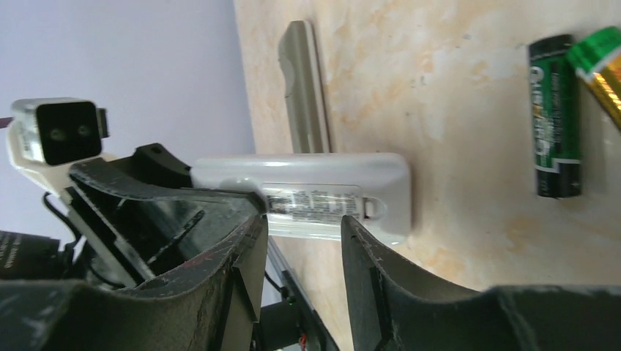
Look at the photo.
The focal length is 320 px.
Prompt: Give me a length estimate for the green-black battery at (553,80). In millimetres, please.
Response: 42 millimetres

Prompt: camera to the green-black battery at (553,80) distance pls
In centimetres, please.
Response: 8.1 centimetres

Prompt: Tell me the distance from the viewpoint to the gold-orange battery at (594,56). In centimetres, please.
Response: 7.2 centimetres

